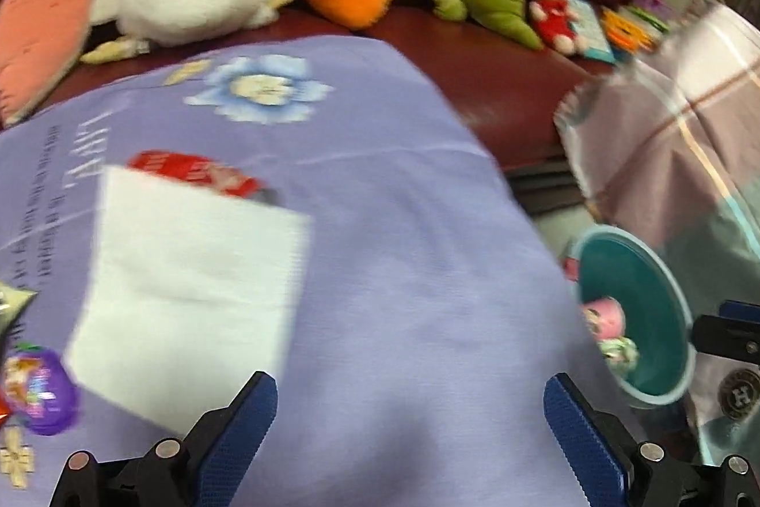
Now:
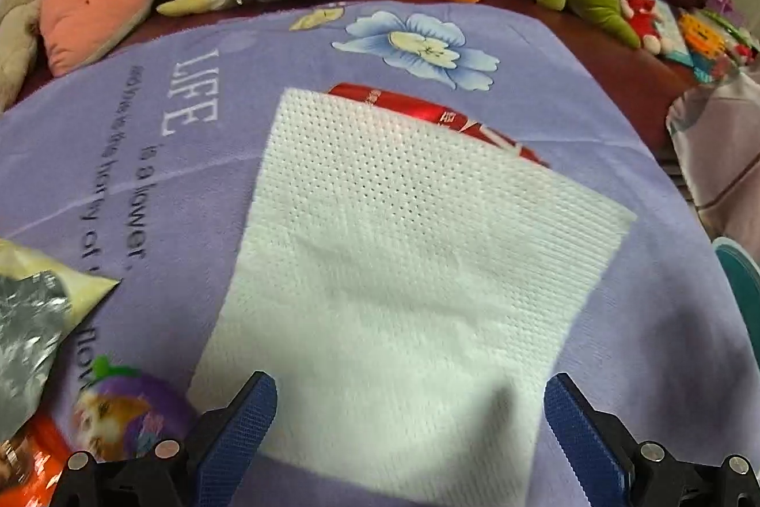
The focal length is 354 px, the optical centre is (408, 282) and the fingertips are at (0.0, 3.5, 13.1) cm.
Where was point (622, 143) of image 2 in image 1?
[437, 146]
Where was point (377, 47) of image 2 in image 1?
[220, 96]
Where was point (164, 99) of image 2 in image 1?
[70, 156]
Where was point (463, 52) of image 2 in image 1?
[301, 86]
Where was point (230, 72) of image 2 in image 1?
[115, 130]
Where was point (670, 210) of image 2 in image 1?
[473, 202]
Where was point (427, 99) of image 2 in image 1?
[229, 144]
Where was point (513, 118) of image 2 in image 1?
[316, 143]
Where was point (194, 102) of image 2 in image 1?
[89, 159]
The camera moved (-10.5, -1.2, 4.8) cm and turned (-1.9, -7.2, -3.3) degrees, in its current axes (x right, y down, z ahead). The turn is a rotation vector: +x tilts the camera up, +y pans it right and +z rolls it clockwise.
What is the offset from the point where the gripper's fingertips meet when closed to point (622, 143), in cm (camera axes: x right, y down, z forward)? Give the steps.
In image 1: (437, 146)
Lens distortion: too large to triangulate
Depth by eye ≈ 23.3 cm
Right of the camera ≈ 17.4 cm
Down from the camera ≈ -11.3 cm
From the fingertips = (right, down, depth) - fingertips = (17.4, -11.3, 23.3) - (0.0, 3.5, 13.1) = (17.4, -14.8, 10.2) cm
Between the fingers? no
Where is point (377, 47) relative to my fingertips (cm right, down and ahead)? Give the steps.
In image 1: (220, 96)
Lens distortion: too large to triangulate
Depth by eye ≈ 22.5 cm
Right of the camera ≈ -2.3 cm
Down from the camera ≈ -17.8 cm
From the fingertips = (right, down, depth) - fingertips = (-2.3, -17.8, 22.5) - (0.0, 3.5, 13.1) = (-2.3, -21.3, 9.4) cm
Between the fingers? no
